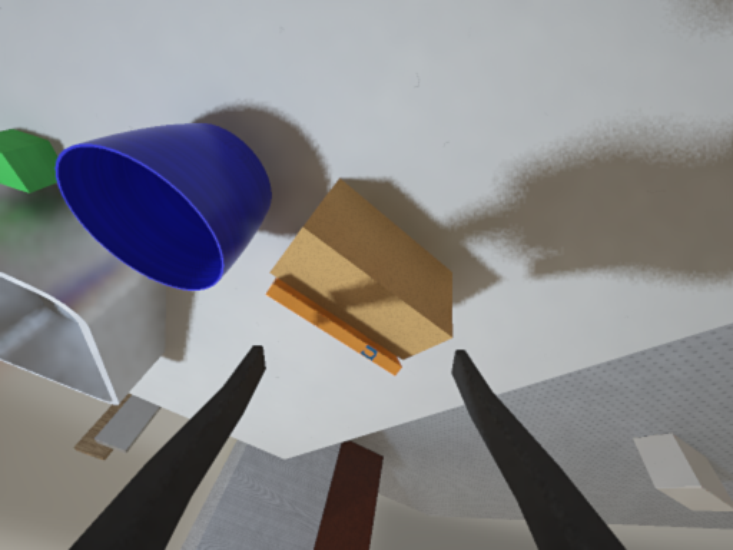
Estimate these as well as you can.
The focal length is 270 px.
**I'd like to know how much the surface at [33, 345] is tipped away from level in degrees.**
Approx. 90 degrees.

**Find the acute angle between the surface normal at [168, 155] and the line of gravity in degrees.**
Approx. 88 degrees.

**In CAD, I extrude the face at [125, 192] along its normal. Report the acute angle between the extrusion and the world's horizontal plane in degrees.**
Approx. 5 degrees.

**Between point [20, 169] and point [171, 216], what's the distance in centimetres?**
Approx. 12cm.

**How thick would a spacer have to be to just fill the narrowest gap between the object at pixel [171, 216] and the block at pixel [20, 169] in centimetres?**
Approx. 11cm.

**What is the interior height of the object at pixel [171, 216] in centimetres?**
Approx. 7cm.

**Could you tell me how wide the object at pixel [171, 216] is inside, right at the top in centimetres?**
Approx. 9cm.

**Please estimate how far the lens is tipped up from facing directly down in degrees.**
Approx. 43 degrees.

